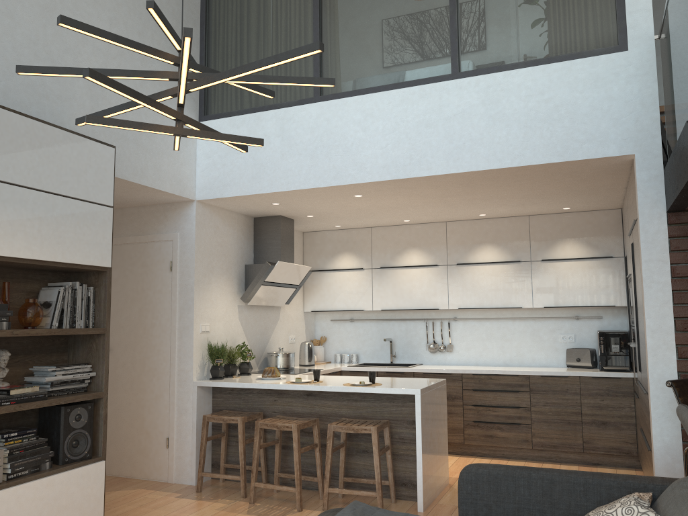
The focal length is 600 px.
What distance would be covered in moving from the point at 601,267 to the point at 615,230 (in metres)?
0.38

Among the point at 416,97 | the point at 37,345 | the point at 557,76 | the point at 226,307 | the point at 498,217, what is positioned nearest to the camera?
the point at 37,345

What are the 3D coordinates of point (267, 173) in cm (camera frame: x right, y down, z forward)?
(-63, -70, 493)

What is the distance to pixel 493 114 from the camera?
425 centimetres

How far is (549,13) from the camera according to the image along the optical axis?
4.21 metres

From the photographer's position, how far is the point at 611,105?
3949 millimetres

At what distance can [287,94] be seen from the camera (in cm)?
498

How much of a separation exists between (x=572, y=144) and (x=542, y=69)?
58 cm

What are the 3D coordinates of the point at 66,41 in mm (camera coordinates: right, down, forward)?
(-1850, -1442, 3977)

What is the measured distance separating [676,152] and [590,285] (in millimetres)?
2805

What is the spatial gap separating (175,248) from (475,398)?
10.5 feet

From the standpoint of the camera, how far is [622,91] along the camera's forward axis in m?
3.93

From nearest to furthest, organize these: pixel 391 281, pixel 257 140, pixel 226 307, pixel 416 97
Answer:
pixel 257 140, pixel 416 97, pixel 226 307, pixel 391 281

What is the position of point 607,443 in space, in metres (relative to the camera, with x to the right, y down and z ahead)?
(2.38, 1.68, 5.40)

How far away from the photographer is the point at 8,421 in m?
3.43

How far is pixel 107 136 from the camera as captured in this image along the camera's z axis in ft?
14.0

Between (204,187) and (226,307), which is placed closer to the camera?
(204,187)

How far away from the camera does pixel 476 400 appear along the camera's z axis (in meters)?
5.88

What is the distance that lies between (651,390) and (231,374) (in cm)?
334

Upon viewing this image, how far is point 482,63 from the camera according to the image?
4.36 meters

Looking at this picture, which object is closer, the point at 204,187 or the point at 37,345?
the point at 37,345

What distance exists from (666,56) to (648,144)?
541 millimetres

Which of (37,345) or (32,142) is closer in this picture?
(32,142)
